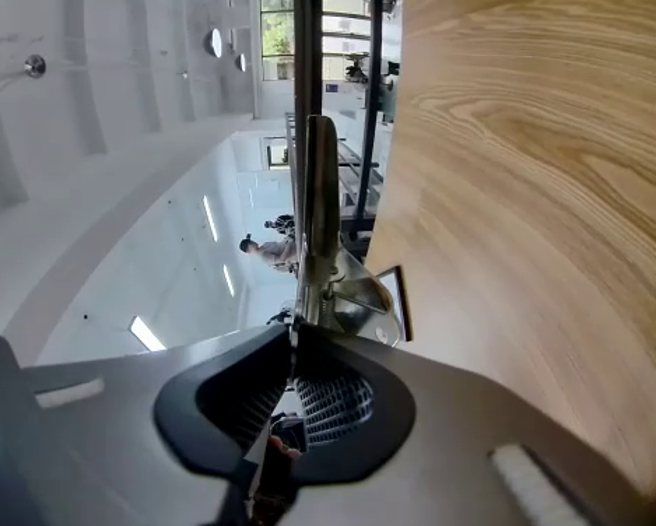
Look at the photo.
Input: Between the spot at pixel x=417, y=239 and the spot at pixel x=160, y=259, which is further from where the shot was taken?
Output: the spot at pixel x=160, y=259
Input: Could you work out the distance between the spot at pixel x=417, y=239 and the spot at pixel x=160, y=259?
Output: approximately 480.3 cm
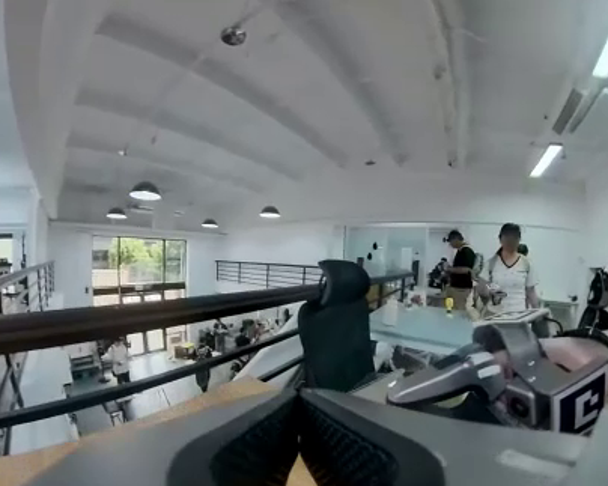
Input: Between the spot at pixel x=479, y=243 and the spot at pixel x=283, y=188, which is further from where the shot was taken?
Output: the spot at pixel x=283, y=188
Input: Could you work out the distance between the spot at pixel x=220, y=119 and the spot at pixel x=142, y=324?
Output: approximately 466.4 cm
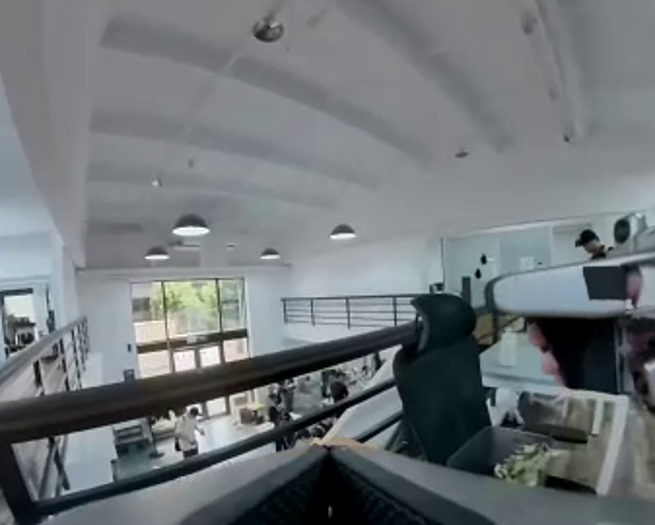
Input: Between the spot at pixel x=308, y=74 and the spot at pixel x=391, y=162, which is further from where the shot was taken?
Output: the spot at pixel x=391, y=162
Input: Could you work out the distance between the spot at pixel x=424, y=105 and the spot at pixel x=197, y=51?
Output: approximately 323.7 cm
